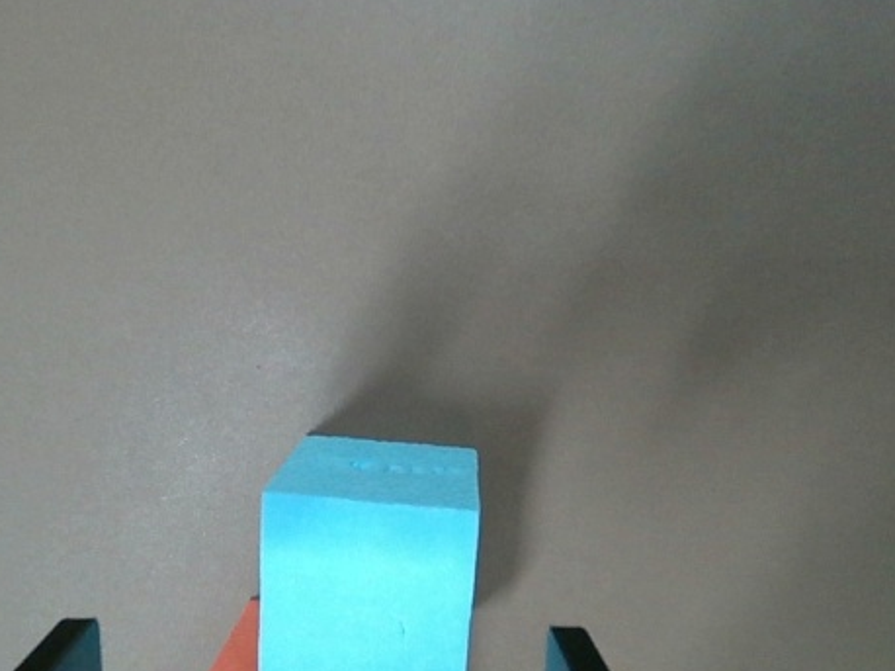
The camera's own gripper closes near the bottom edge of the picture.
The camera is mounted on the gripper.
Input: the move, not forward, that aims the claw at the blue block? Answer in cm.
Output: right 0.9 and up 2.0
Input: If we only count the gripper's forward direction, how far is the blue block from the fingertips? Answer in cm. Number only.
Output: 4.2
